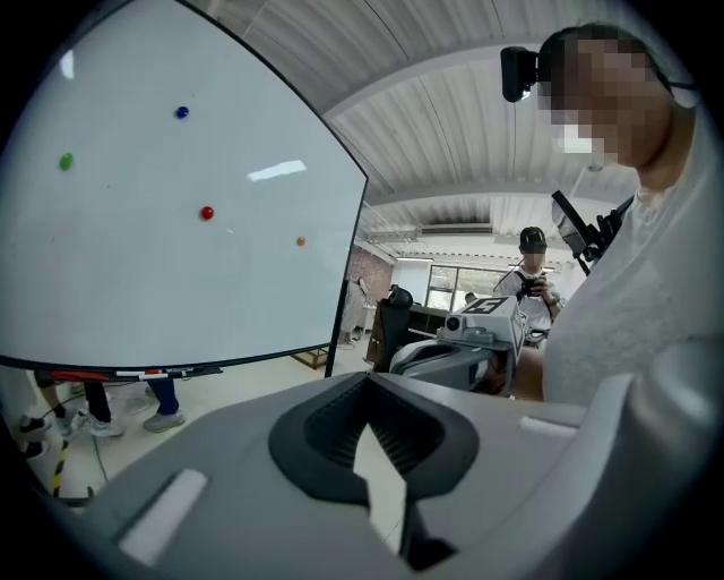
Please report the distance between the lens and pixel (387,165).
I'd say 2.144 meters.

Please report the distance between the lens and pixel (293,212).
I'd say 0.511 meters.

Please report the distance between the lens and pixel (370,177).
I'd say 2.461 meters.

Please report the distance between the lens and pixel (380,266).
I'd say 5.108 meters.

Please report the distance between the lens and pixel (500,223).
I'd say 2.739 meters.

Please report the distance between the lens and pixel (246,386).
I'd say 1.293 meters.

